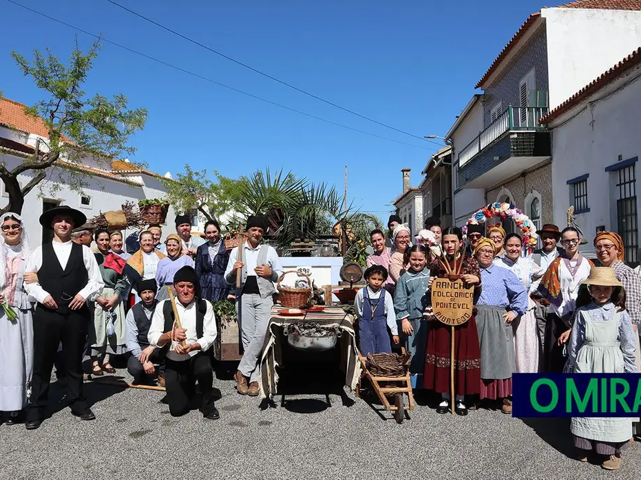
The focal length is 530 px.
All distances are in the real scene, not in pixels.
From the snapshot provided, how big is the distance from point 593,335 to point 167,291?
3.99m

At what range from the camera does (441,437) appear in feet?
14.0

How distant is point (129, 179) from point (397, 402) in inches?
1060

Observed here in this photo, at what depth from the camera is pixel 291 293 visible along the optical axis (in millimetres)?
5136

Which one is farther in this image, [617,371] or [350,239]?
[350,239]

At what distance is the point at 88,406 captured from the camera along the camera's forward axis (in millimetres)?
4957

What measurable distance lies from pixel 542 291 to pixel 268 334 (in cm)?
267

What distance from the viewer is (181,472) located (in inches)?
142

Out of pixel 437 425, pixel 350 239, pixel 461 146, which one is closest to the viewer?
pixel 437 425

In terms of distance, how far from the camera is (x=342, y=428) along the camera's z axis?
4.50 m

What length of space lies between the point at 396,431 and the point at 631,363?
185 cm

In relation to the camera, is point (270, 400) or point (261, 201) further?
point (261, 201)

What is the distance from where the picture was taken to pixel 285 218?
814 centimetres

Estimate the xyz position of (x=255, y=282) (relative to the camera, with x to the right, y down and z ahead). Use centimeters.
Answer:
(-69, 46, 568)

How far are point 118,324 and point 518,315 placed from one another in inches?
182

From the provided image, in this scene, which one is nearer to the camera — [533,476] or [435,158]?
[533,476]

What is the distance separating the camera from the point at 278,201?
26.6ft

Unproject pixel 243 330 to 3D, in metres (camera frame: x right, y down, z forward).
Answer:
(-0.82, 0.96, 5.67)

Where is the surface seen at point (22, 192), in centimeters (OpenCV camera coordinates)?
(-754, -119, 1367)

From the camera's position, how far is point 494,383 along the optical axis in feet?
16.2

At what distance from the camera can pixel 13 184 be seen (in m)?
13.2

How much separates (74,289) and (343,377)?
3143 millimetres

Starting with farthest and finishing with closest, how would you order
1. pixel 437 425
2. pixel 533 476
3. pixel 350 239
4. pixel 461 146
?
pixel 461 146 → pixel 350 239 → pixel 437 425 → pixel 533 476
